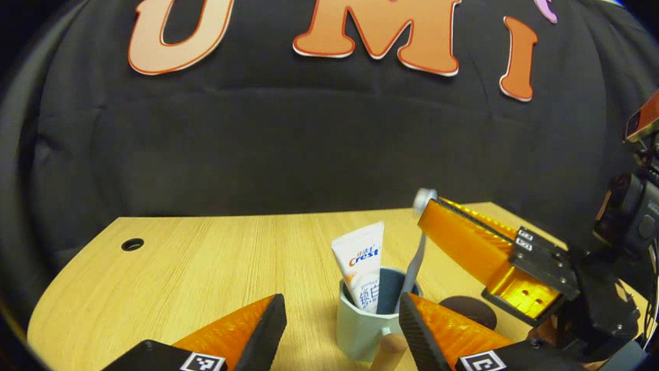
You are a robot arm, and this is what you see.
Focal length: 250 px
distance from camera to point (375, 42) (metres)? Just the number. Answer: 0.44
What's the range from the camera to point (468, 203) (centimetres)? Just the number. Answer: 67
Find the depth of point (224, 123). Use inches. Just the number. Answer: 19
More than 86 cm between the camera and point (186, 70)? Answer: No
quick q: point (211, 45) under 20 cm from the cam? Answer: No
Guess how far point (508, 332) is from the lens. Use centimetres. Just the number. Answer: 23
